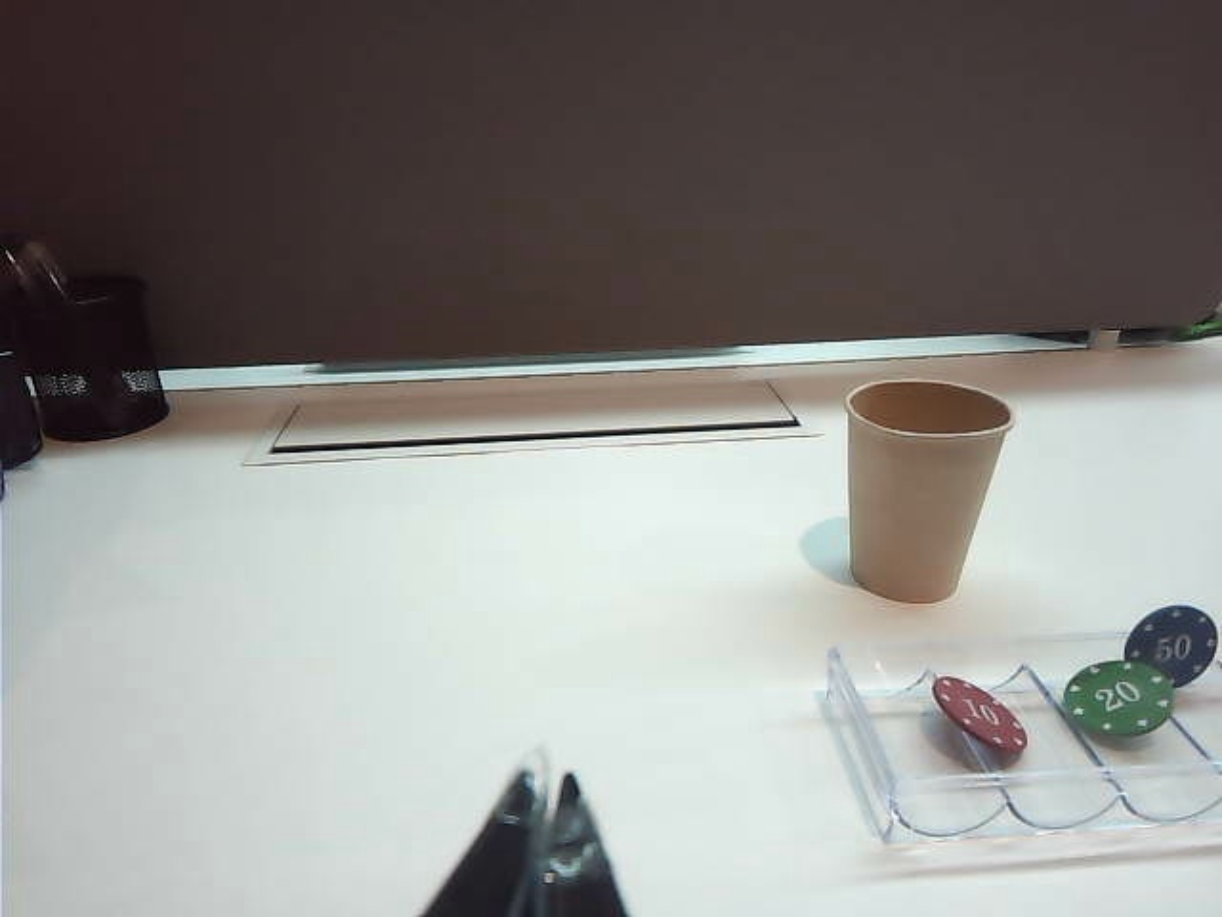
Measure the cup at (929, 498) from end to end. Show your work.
True size ≈ 11.0 cm
Edge pixels: (929, 381), (929, 602)
Apparent size = 602 - 381 = 221 px
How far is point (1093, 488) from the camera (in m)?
0.528
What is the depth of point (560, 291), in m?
0.681
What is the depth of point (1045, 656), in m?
0.383
